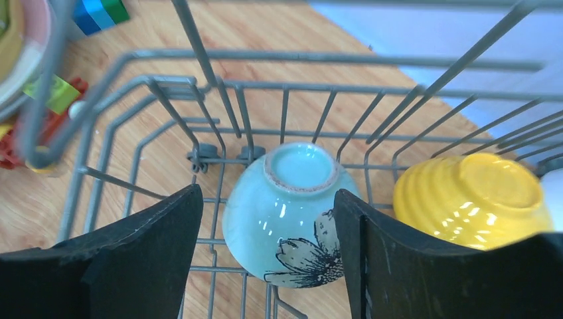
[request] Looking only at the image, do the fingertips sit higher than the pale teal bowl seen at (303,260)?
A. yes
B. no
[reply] A
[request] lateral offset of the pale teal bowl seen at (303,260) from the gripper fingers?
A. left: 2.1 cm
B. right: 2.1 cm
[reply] B
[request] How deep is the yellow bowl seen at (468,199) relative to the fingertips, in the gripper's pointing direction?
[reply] 2.2 cm
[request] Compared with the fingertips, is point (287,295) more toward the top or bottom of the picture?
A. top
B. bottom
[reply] B
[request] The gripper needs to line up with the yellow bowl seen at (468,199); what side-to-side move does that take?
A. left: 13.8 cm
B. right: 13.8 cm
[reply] B
